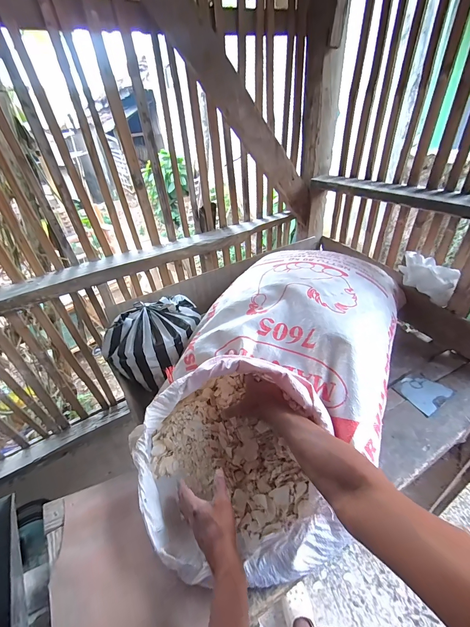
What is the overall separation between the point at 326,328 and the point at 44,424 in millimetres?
1136

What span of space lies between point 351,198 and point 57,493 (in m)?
1.589

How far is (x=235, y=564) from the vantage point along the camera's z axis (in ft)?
1.277

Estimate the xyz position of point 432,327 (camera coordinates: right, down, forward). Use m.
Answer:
(0.594, 0.041, 0.842)

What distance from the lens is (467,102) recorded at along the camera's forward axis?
0.660 meters

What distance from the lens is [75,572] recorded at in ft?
1.445

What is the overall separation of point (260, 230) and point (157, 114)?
0.536 metres

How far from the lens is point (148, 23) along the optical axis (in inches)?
26.75

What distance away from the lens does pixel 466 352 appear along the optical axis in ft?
2.553

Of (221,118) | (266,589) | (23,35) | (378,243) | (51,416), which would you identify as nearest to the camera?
(266,589)

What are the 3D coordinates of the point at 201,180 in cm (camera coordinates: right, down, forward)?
(-11.3, -44.6, 94.3)

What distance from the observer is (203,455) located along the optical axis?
23.87 inches

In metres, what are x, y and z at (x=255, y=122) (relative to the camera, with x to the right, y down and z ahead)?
(0.062, -0.594, 0.871)

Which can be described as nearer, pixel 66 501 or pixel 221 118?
pixel 66 501

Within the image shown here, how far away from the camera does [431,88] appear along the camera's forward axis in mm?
710

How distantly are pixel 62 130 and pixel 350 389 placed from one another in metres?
0.895

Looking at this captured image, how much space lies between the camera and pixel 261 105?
0.907 m

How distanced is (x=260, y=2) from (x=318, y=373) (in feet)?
3.244

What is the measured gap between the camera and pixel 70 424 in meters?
1.149

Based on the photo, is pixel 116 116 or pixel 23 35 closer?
pixel 23 35

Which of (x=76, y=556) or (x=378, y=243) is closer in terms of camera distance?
(x=76, y=556)

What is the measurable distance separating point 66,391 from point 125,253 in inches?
23.31

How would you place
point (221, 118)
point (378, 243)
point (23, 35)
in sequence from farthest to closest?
point (378, 243) > point (221, 118) > point (23, 35)
